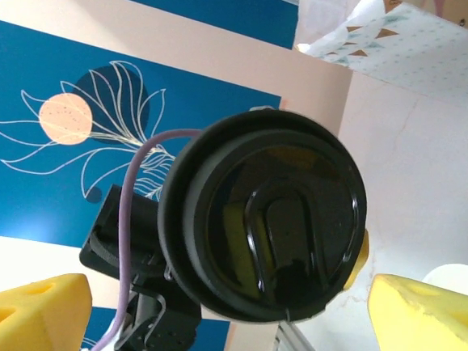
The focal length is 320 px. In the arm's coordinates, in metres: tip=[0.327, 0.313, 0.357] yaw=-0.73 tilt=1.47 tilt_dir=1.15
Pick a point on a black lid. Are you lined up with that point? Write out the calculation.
Black lid: at (262, 208)
Spot straight below the gripper: right of the picture
Error right in the picture ≈ 0.006 m, ignoring height (the point only appears left of the landing spot because of the viewpoint)
Error up in the picture ≈ 0.028 m
Picture right, in the arm's axes = (cos(yaw), sin(yaw)) = (cos(-0.73), sin(-0.73)) = (0.745, -0.667)
Picture up, in the arm's axes = (-sin(yaw), cos(yaw)) = (0.667, 0.745)
Move = error right × picture right + error up × picture up = 0.006 × (0.745, -0.667) + 0.028 × (0.667, 0.745) = (0.023, 0.017) m
Target = tip + move = (0.327, 0.313) + (0.023, 0.017) = (0.350, 0.330) m
Distance to move = √(0.023² + 0.017²) = 0.029 m
Lined up (within 0.02 m)? 0.029 ≥ 0.02, so no
